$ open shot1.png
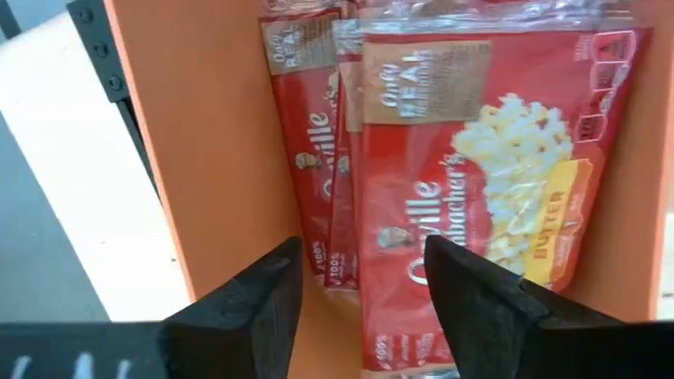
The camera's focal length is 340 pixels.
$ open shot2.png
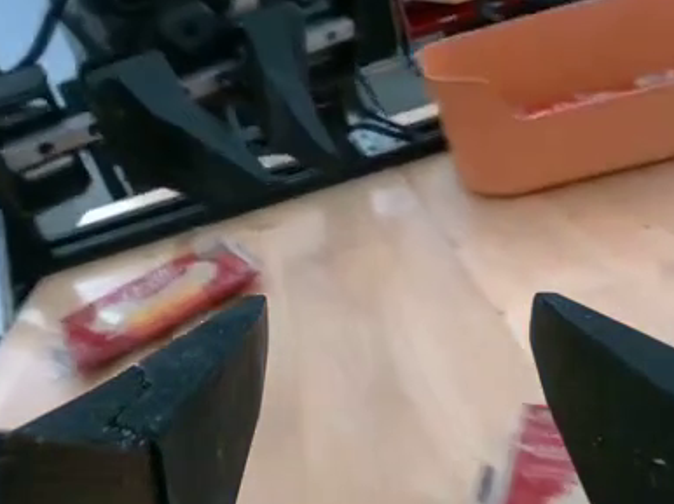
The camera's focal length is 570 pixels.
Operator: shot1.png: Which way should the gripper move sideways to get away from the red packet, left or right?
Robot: left
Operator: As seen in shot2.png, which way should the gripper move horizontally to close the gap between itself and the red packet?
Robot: left
